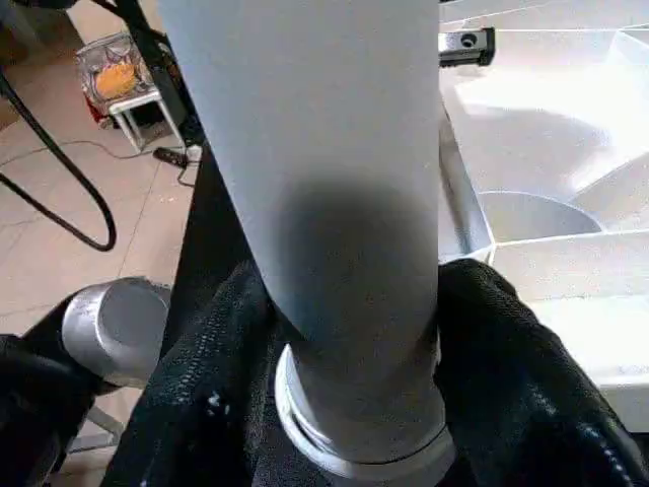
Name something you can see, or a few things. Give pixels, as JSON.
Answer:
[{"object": "leg", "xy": [335, 204]}]

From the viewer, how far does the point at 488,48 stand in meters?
0.222
